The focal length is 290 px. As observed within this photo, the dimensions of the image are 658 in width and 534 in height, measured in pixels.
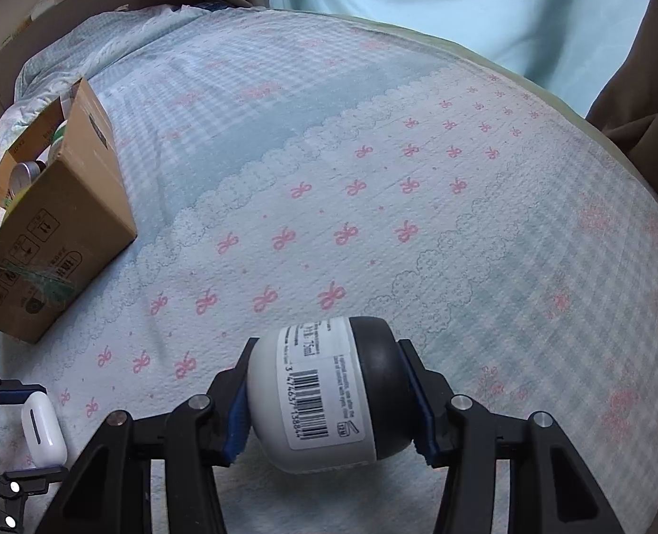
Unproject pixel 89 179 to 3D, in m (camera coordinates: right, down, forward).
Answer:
(-0.168, -0.062, 0.145)

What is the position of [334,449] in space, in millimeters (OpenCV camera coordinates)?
(2, 52, 71)

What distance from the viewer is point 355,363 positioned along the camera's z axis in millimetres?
77

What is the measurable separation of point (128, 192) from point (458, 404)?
30.1 cm

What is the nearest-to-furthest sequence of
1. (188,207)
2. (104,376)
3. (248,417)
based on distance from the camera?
(248,417)
(104,376)
(188,207)

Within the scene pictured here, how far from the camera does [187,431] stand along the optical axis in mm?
62

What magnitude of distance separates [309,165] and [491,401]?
7.80 inches

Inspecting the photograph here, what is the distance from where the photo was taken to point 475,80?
0.27 metres

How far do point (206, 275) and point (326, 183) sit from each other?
0.10m

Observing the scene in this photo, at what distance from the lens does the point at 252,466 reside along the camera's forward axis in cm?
11.9

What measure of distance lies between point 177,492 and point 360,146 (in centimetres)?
23.6

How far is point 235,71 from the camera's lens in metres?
0.32

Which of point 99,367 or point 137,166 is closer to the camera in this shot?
point 99,367

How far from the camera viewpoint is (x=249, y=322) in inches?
6.20

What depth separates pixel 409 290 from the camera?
0.16 m

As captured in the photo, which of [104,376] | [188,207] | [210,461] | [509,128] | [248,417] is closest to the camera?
[210,461]

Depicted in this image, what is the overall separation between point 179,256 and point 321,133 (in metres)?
0.15

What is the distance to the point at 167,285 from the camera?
0.17 meters

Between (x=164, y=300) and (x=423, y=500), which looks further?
(x=164, y=300)

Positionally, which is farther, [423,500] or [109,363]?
[109,363]

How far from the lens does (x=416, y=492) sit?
10.6 cm

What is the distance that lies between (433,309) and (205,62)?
0.51 meters

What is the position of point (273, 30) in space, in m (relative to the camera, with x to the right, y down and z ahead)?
(-0.107, -0.467, 0.420)
